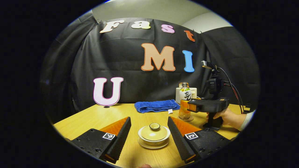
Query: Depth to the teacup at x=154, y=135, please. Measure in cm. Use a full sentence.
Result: The camera is separated from the teacup at x=154, y=135 by 12.5 centimeters.
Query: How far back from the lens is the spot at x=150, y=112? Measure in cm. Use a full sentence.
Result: The spot at x=150, y=112 is at a depth of 44.6 centimeters.
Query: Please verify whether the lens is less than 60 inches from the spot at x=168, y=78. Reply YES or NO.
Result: YES
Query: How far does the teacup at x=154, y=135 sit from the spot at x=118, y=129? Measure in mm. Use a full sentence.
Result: Taking depth into account, the spot at x=118, y=129 and the teacup at x=154, y=135 are 80 millimeters apart.
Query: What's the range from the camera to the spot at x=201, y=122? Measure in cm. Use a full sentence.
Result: In this image, the depth of the spot at x=201, y=122 is roughly 24.0 centimeters.
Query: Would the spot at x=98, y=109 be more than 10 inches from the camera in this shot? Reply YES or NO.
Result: YES
